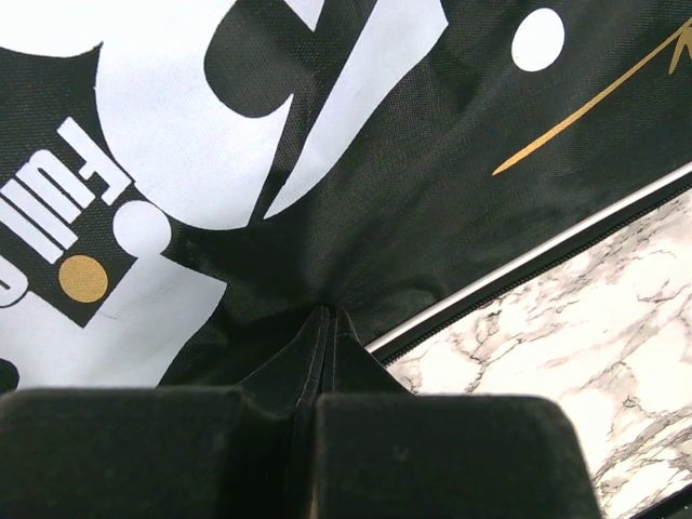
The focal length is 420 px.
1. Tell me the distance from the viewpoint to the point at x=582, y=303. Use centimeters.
20.2 centimeters
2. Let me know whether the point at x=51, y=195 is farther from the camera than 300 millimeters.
Nope
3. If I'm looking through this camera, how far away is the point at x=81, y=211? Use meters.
0.116 meters
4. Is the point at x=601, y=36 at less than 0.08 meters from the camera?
Nope
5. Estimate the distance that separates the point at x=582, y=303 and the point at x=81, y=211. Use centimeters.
20.8 centimeters
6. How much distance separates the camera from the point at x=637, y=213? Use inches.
7.1 inches
